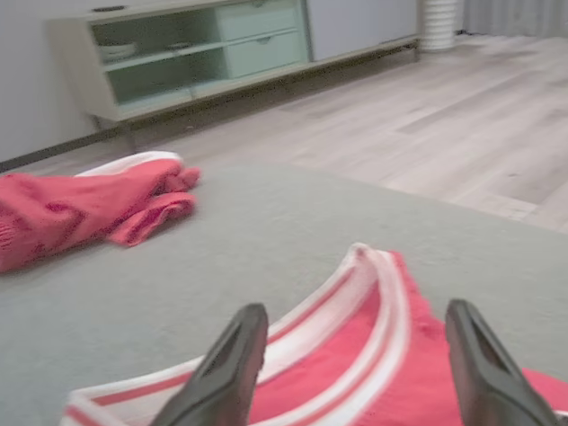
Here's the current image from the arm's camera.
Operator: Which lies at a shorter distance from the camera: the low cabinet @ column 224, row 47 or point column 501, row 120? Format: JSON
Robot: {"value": "point column 501, row 120"}
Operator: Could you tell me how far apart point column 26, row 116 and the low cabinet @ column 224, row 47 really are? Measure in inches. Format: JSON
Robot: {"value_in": 33.3}
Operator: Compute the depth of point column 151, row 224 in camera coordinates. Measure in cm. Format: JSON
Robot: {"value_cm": 40.5}
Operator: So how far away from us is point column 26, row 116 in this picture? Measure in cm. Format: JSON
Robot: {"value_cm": 200.1}
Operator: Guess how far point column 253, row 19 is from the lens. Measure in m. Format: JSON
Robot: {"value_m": 2.123}
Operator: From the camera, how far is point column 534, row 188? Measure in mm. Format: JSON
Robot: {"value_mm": 1152}
